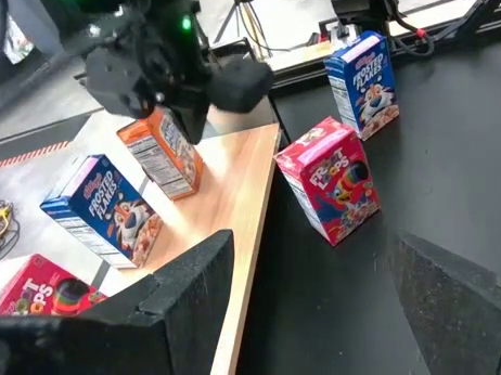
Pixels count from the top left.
(1) In the real world, how wide is the blue cereal box at [358, 65]?
Solution: The blue cereal box at [358, 65]: about 0.080 m.
(2) I'd like to know which is nearer the camera: the blue cereal box at [358, 65] or the red box at [322, 163].
Solution: Going with the red box.
(3) How far is the red box at [322, 163] to the blue cereal box at [358, 65]?
Solution: It comes to 0.169 m.
